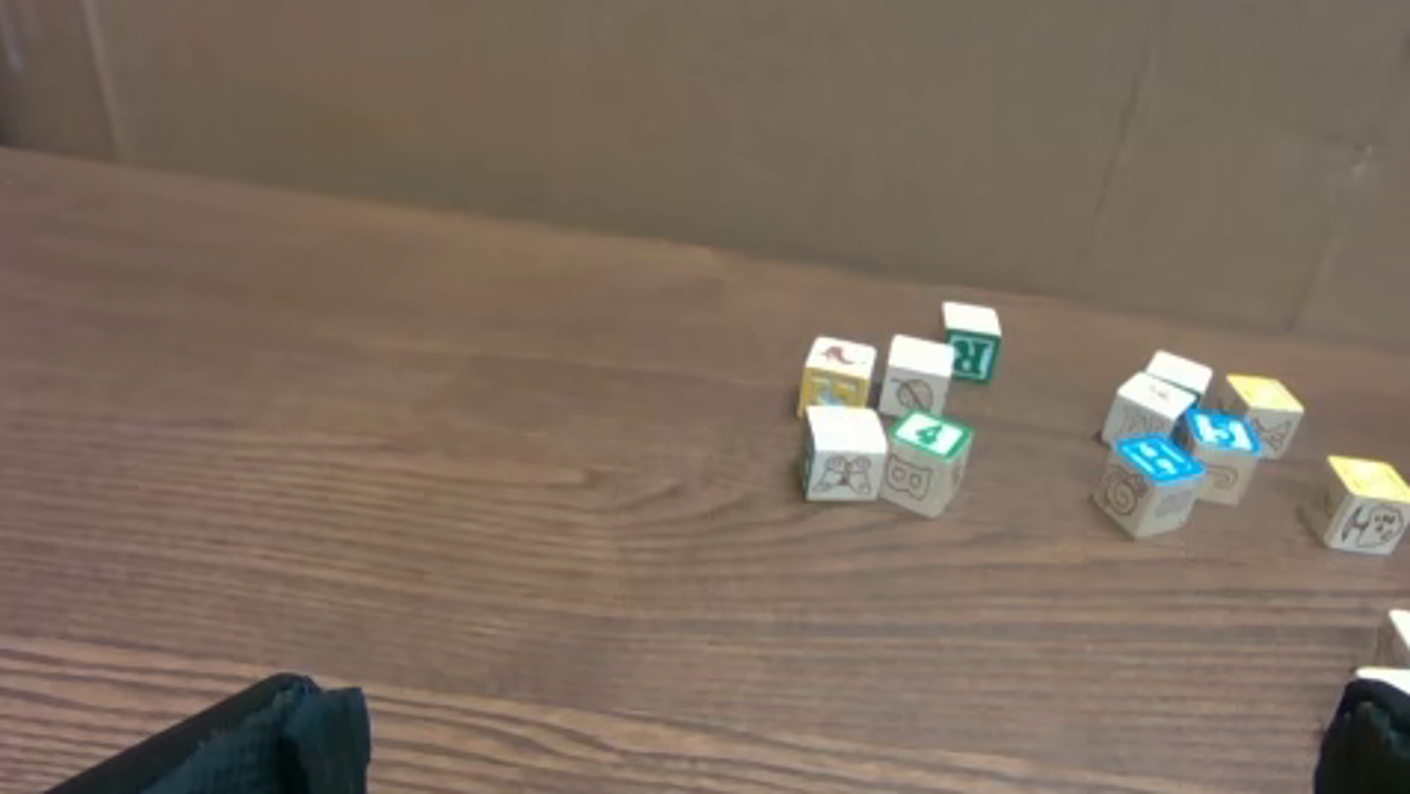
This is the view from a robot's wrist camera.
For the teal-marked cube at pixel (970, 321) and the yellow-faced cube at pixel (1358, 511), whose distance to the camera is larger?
teal-marked cube
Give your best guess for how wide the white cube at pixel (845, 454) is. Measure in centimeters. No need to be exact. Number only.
3
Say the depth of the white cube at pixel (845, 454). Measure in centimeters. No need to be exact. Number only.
39
